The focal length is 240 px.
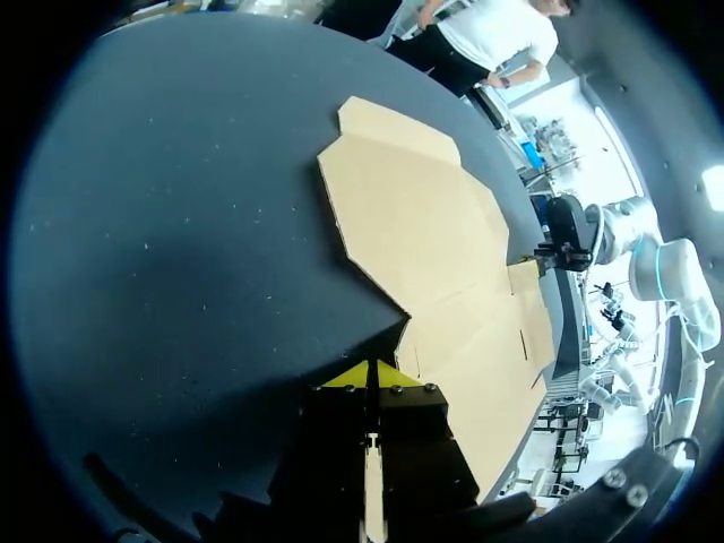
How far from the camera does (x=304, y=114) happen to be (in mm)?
138

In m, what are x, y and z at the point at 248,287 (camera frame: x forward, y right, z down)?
(0.094, -0.054, 0.004)

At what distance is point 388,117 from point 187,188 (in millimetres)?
188

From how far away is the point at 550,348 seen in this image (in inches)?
11.32

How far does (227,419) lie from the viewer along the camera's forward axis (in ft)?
0.236

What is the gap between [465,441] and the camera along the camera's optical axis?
0.490 ft

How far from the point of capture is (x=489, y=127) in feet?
1.824

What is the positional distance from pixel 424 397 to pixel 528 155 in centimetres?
209.0

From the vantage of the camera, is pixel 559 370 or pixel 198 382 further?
pixel 559 370

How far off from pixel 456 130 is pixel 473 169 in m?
0.086

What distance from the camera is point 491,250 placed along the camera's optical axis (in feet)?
0.822

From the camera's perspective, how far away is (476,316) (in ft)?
0.641

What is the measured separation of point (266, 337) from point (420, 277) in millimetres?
105

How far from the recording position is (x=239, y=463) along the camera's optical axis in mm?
67

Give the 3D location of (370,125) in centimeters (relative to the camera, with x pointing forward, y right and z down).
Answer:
(17.4, -0.1, -13.3)

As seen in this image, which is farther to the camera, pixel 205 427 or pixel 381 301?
pixel 381 301

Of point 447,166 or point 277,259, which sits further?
point 447,166

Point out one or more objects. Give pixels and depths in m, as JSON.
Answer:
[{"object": "box", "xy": [419, 215], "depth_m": 0.178}]
